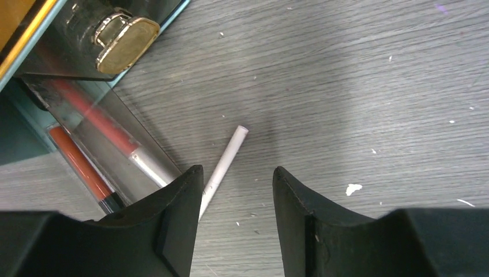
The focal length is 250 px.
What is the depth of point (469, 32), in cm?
13.4
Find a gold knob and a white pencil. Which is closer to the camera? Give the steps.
Gold knob: pixel (126, 34), depth ≈ 12.2 cm
White pencil: pixel (241, 131), depth ≈ 16.6 cm
Depths: 12.2 < 16.6
Closer: gold knob
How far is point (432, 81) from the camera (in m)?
0.142
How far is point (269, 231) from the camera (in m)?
0.178
